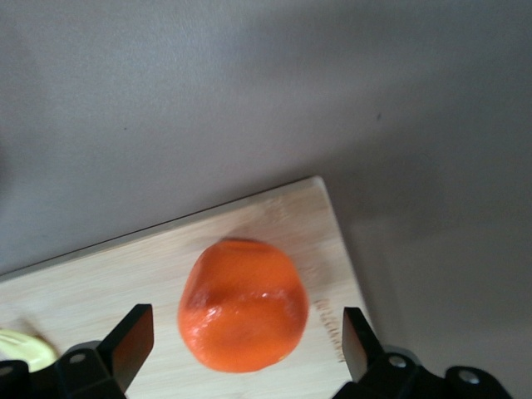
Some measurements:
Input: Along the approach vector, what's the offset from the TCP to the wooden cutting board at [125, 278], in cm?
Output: 6.6 centimeters from the fingertips.
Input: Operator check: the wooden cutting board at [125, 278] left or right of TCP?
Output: For the wooden cutting board at [125, 278], it's left.
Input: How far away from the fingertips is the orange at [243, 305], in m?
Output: About 0.012 meters straight-line.
